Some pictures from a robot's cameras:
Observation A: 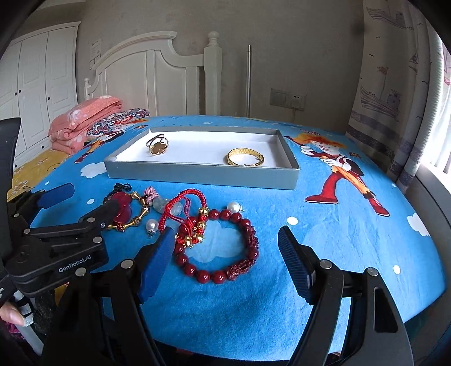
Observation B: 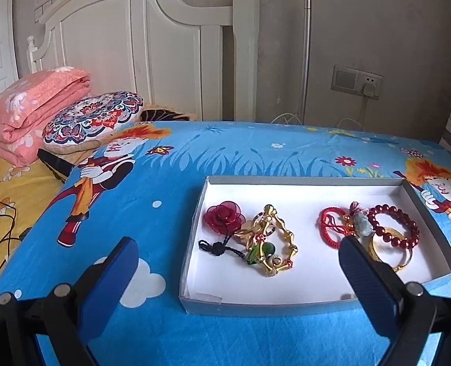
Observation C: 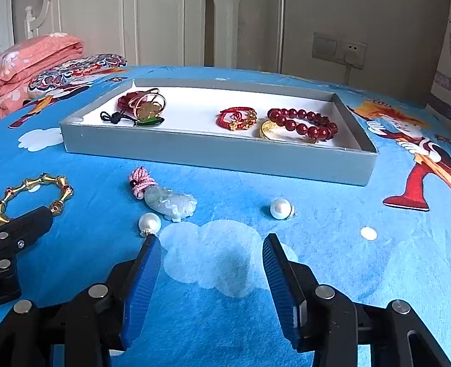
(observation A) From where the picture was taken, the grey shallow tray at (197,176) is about 22.3 centimetres away.
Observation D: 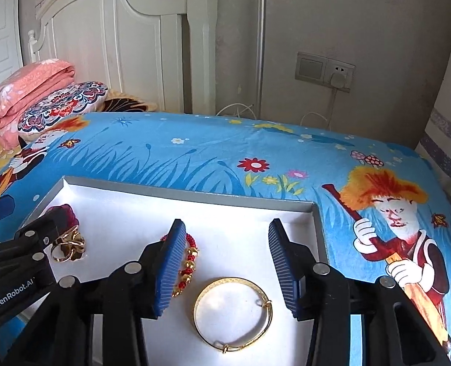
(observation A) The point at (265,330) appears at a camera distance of 8.8 centimetres.
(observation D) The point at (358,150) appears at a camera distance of 34.2 centimetres.
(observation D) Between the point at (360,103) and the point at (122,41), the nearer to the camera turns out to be the point at (360,103).
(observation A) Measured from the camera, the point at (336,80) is 58.6 centimetres away.
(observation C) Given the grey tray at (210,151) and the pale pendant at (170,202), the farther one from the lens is the grey tray.
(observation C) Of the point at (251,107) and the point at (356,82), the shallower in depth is the point at (251,107).
